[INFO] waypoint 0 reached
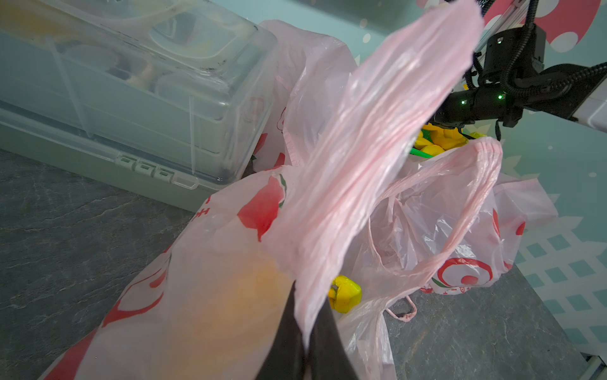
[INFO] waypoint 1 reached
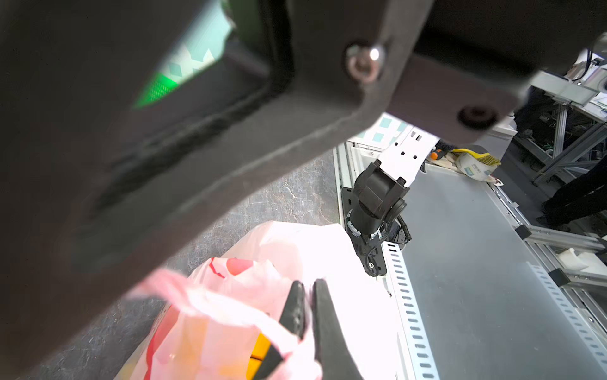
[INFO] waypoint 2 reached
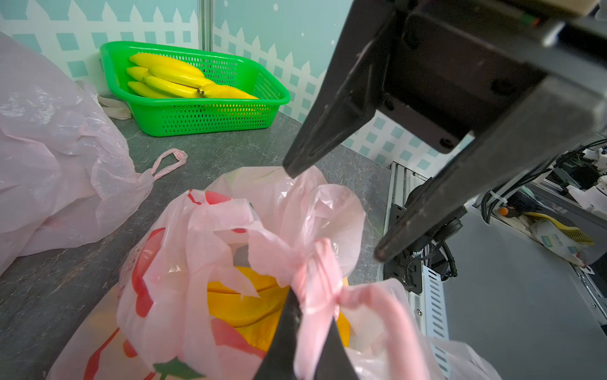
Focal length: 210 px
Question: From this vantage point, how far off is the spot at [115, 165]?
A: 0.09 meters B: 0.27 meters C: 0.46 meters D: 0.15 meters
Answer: B: 0.27 meters

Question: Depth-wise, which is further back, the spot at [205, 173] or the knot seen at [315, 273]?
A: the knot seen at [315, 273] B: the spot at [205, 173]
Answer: B: the spot at [205, 173]

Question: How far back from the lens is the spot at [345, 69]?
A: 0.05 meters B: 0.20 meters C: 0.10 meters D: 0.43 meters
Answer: C: 0.10 meters

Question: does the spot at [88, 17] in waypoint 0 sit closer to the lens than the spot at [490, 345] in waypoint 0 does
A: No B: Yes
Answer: B: Yes

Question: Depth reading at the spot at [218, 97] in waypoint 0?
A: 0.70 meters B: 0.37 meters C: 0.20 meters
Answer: C: 0.20 meters

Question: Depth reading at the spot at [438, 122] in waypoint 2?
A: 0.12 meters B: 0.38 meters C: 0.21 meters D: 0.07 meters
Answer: A: 0.12 meters

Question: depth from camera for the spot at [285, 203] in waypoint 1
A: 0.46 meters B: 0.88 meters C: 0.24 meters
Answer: A: 0.46 meters

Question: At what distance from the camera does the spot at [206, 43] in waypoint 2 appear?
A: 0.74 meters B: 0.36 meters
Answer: A: 0.74 meters

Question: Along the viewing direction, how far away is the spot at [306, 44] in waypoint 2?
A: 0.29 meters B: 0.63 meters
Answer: B: 0.63 meters

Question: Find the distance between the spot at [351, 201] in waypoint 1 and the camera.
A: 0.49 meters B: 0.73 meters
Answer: A: 0.49 meters

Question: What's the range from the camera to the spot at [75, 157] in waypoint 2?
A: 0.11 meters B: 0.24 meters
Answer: B: 0.24 meters

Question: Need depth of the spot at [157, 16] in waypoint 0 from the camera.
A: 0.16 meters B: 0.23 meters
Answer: B: 0.23 meters

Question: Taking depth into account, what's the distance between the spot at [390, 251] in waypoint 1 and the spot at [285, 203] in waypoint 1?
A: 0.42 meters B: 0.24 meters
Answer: B: 0.24 meters

